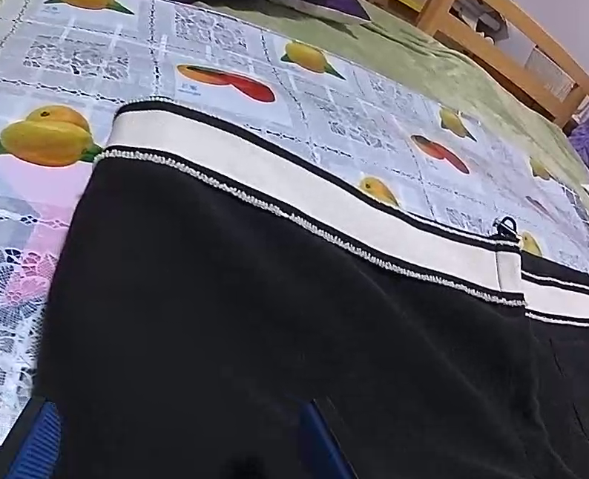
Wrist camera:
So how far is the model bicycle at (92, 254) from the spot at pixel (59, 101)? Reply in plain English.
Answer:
I can't spot any model bicycle.
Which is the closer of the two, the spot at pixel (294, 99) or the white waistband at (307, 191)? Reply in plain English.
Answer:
The white waistband at (307, 191) sits closer.
